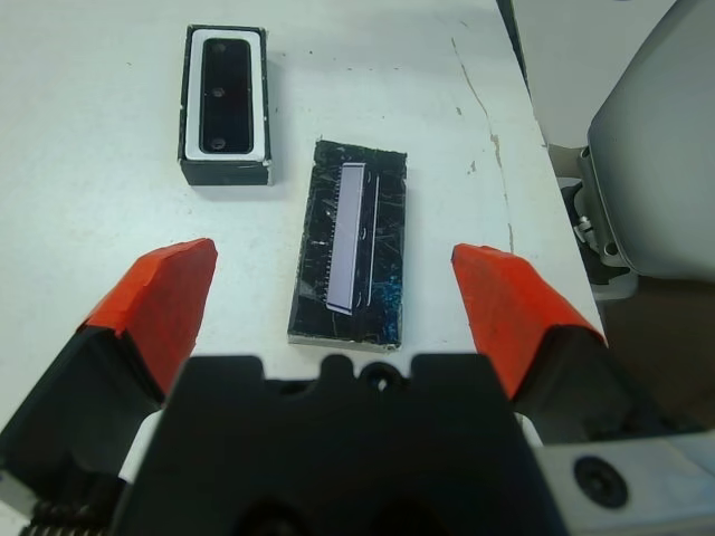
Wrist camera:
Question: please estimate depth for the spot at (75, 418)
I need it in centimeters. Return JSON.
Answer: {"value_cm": 6.3}

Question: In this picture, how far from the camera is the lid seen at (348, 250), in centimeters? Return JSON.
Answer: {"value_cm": 16.7}

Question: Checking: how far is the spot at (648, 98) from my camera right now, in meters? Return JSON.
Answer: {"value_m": 0.203}

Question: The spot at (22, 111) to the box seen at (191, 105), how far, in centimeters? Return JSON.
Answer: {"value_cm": 11.2}

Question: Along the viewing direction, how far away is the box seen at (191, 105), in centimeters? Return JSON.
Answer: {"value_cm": 18.7}

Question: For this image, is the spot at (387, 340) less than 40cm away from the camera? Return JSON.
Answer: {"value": true}

